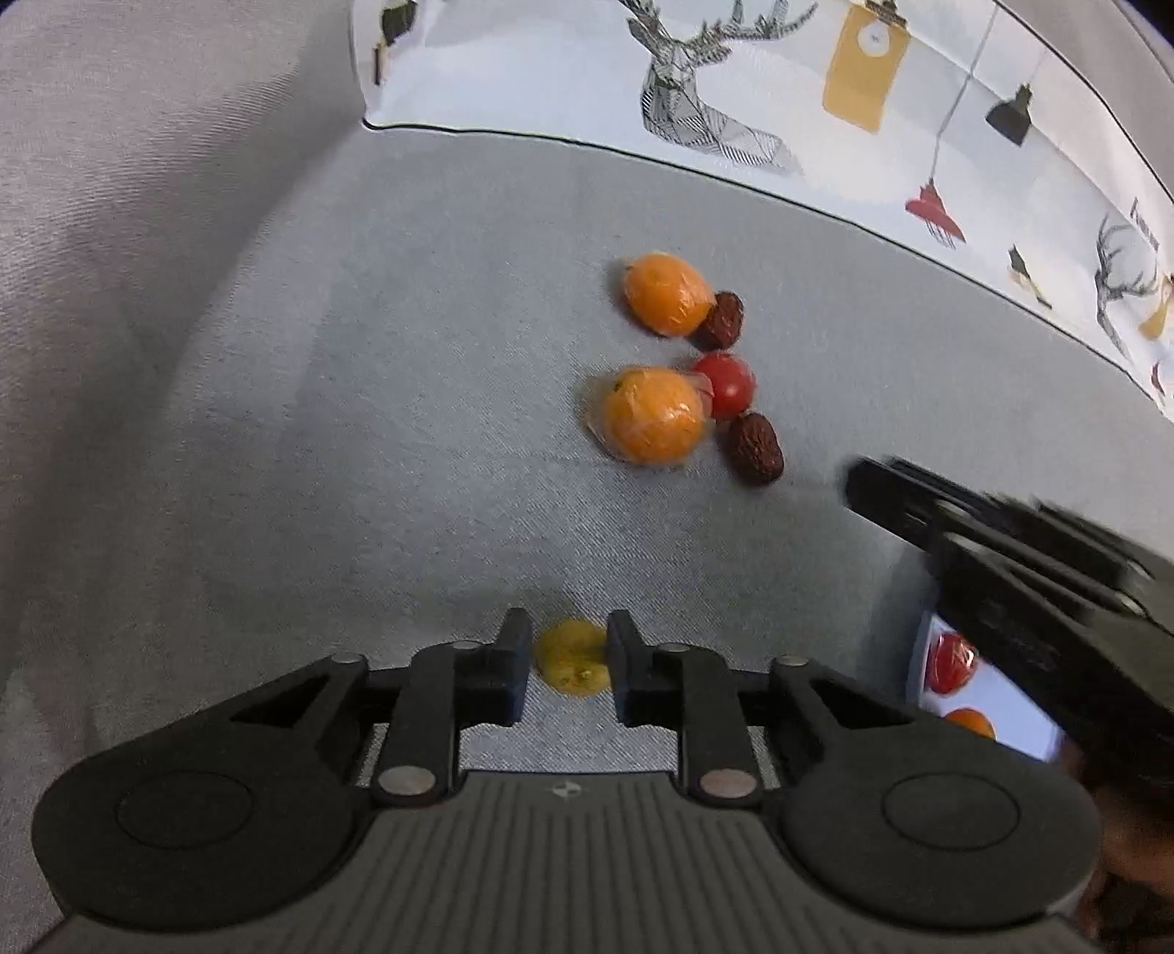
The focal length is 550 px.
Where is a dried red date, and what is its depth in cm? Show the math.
Location: (756, 448)
Opposite edges: (739, 417), (767, 486)
Span in the image = sqrt((767 - 739)^2 + (486 - 417)^2) = 74 px
Physical span: about 3.2 cm
Distance from the camera = focal length * physical span / span in the image = 550 * 3.2 / 74 = 23.8 cm
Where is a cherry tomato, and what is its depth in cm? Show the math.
Location: (726, 386)
Opposite edges: (712, 352), (741, 414)
Span in the image = sqrt((741 - 712)^2 + (414 - 352)^2) = 68 px
Physical span: about 2.9 cm
Distance from the camera = focal length * physical span / span in the image = 550 * 2.9 / 68 = 23.5 cm
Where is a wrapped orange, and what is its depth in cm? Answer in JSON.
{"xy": [650, 414], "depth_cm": 19.7}
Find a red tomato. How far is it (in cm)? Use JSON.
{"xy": [950, 660], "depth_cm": 20.2}
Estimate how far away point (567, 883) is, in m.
0.05
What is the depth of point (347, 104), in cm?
22.3
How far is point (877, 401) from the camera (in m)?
0.27
